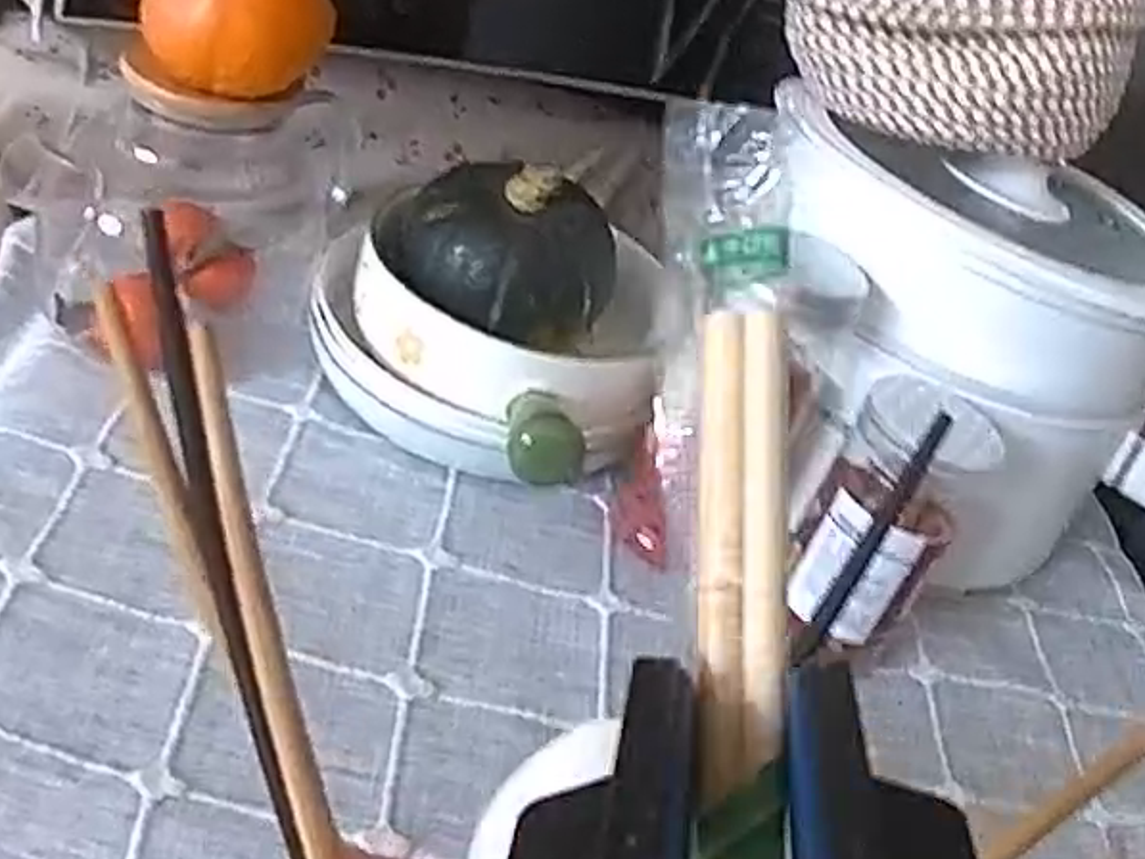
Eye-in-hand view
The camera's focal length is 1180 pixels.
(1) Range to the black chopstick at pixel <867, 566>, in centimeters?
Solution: Looks like 45.5 cm.
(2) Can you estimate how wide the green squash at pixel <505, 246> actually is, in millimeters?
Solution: roughly 103 mm
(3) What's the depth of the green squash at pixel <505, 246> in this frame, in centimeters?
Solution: Estimated at 49.2 cm.
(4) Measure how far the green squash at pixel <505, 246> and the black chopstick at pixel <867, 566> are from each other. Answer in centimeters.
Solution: It's about 20.1 cm.
